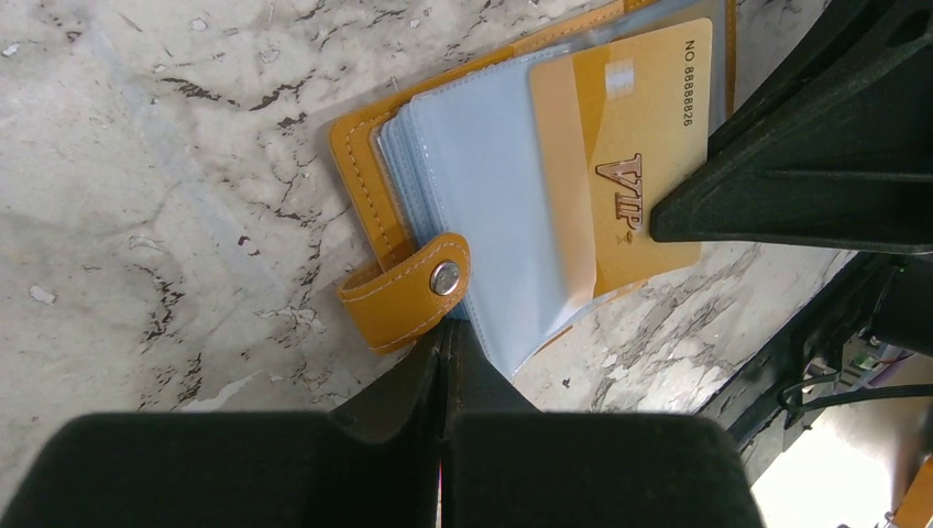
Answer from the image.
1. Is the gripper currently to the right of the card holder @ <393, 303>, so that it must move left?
Yep
